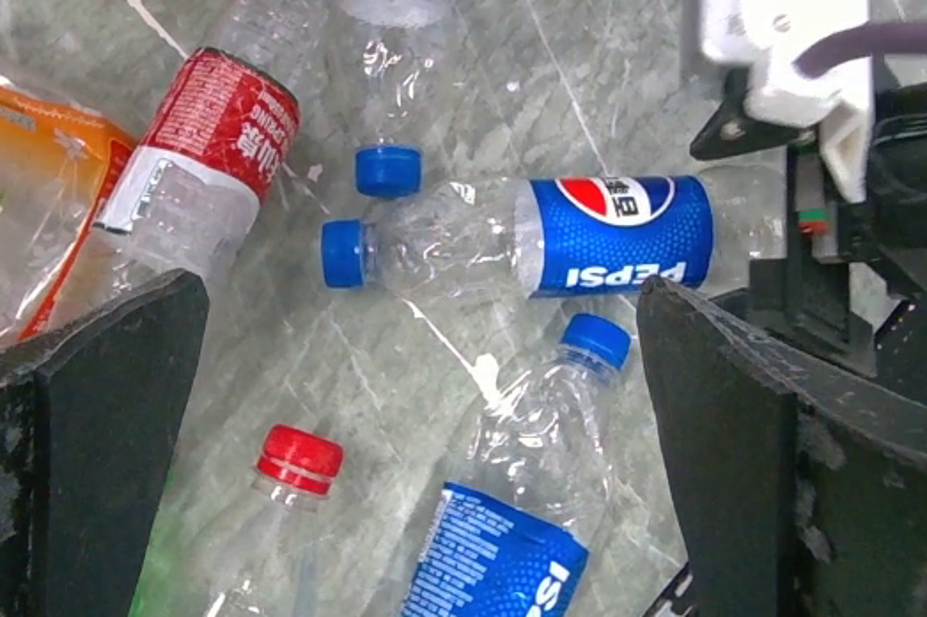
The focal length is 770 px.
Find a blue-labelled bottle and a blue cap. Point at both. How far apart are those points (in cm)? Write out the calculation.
Blue-labelled bottle: at (521, 513), depth ~ 31.1 cm
Blue cap: at (387, 162), depth ~ 34.5 cm
Offset across the image ~ 15.5 cm
Depth offset = 34.5 - 31.1 = 3.4 cm
Straight-line distance = sqrt(offset across the image**2 + depth offset**2) = sqrt(15.5**2 + 3.4**2) = 15.9 cm
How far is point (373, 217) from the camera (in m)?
0.369
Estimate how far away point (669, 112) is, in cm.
41.1
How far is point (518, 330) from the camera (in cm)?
36.8
